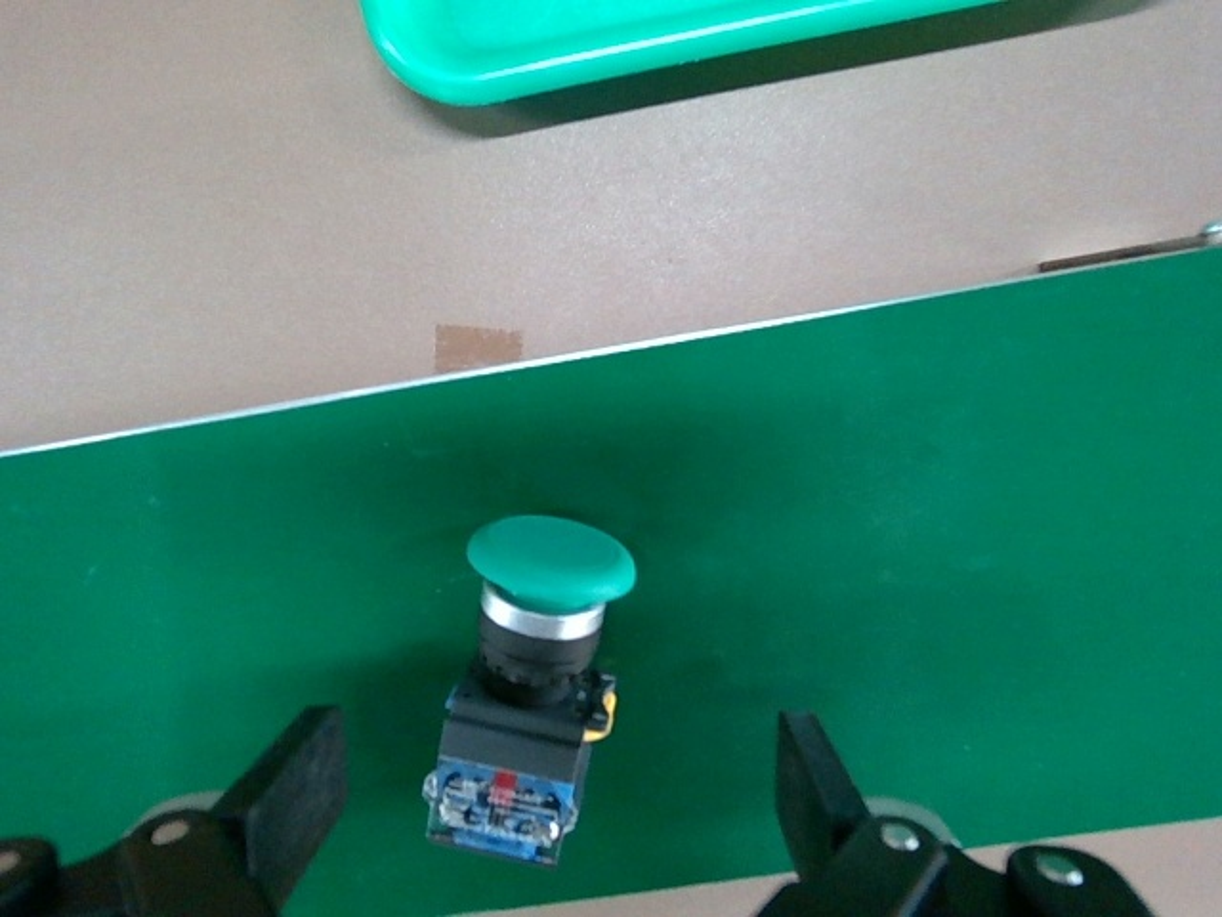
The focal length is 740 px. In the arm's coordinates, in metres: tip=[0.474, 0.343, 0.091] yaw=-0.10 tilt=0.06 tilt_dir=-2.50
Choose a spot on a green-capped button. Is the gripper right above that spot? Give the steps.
Green-capped button: at (535, 669)
Where the gripper would land: (567, 730)
Offset right in the picture ≈ -0.007 m
Offset up in the picture ≈ 0.013 m
Picture right, in the arm's axes = (cos(yaw), sin(yaw)) = (cos(-0.10), sin(-0.10)) = (0.995, -0.100)
Picture up, in the arm's axes = (-sin(yaw), cos(yaw)) = (0.100, 0.995)
Move = offset right × picture right + offset up × picture up = -0.007 × (0.995, -0.100) + 0.013 × (0.100, 0.995) = (-0.006, 0.014) m
Goal = tip + move = (0.474, 0.343) + (-0.006, 0.014) = (0.468, 0.357) m
Distance to move = √((-0.006)² + 0.014²) = 0.015 m
Lined up (within 0.02 m)? 0.015 < 0.02, so yes
